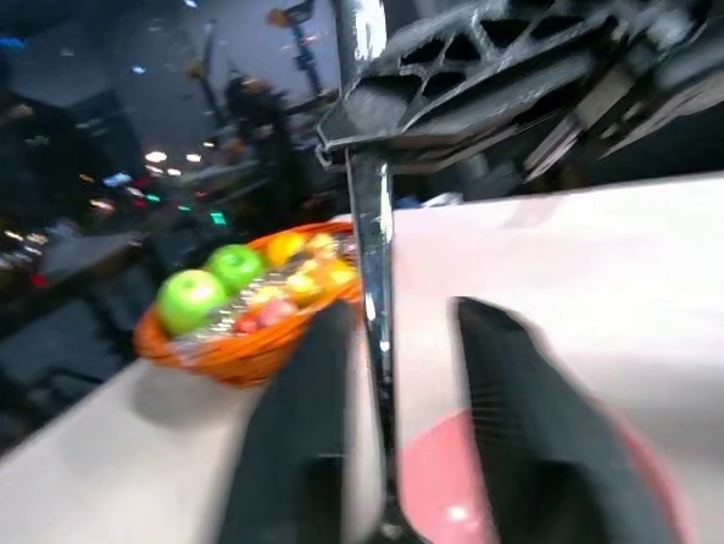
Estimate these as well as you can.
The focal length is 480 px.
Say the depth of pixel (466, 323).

Somewhere near 93 mm.

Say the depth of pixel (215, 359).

Somewhere near 415 mm.

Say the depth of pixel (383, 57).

Somewhere near 105 mm.

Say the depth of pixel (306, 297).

Somewhere near 442 mm.

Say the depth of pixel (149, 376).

Somewhere near 523 mm.

